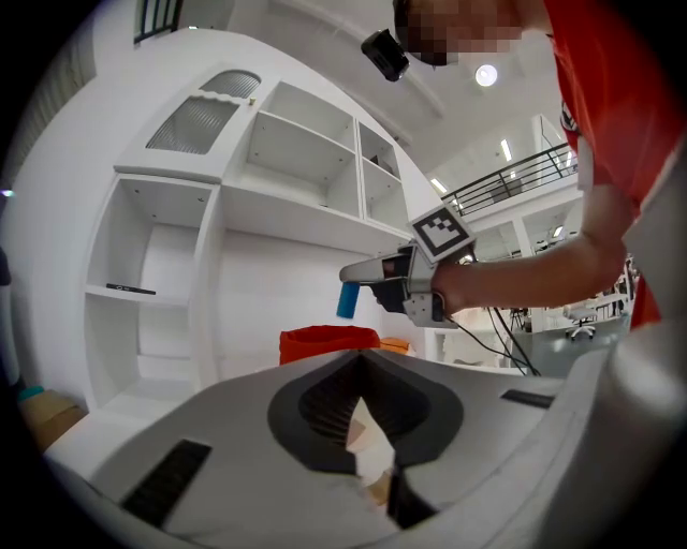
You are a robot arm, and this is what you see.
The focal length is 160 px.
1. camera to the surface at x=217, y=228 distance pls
12.8 inches
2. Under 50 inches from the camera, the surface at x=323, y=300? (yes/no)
yes
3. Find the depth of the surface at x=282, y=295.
21.1 inches
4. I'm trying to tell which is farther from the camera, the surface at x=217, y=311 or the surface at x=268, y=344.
the surface at x=268, y=344
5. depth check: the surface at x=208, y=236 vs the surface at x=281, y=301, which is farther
the surface at x=281, y=301
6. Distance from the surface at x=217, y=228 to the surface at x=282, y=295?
11.6 inches
